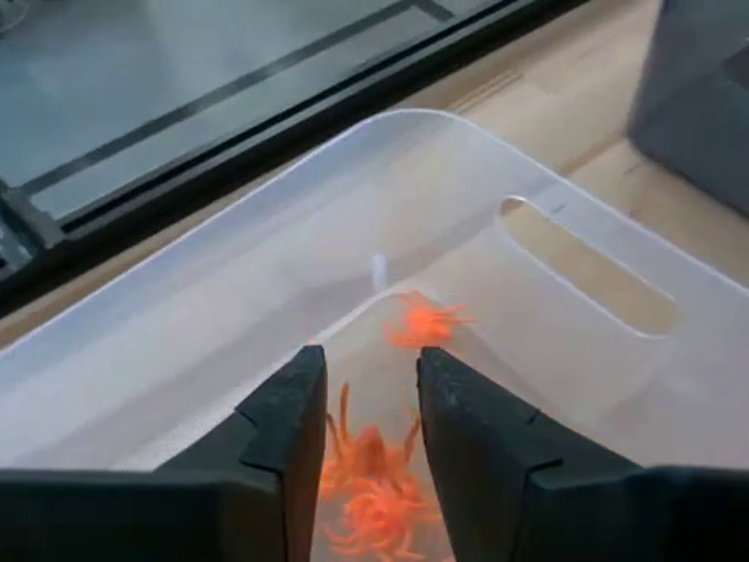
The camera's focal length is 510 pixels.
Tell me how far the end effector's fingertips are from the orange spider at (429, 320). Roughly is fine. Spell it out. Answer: Ten centimetres.
